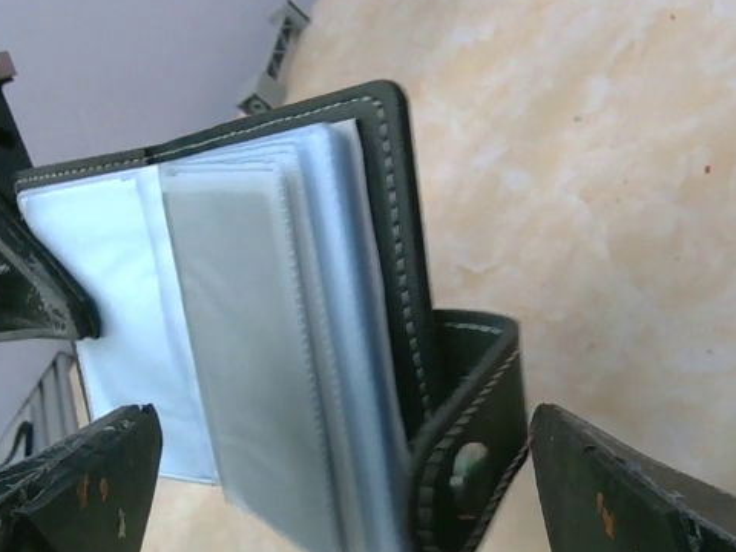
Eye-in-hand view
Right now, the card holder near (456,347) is 3 centimetres from the gripper tips.
